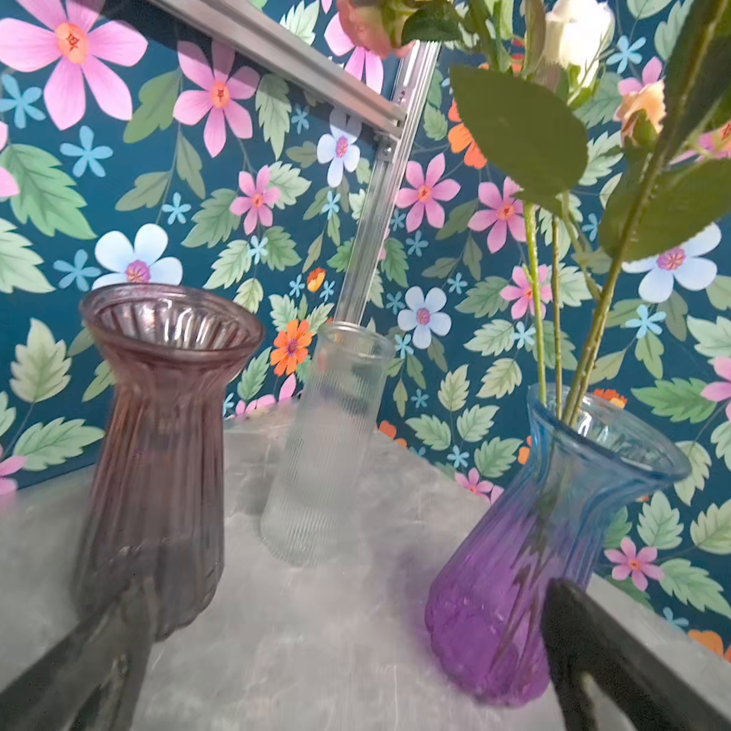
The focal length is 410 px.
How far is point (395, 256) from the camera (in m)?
0.643
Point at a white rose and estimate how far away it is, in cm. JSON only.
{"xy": [593, 26], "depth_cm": 27.2}
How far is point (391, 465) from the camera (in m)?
0.562
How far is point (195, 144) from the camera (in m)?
0.387
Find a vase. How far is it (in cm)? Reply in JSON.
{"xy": [605, 460], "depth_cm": 23.2}
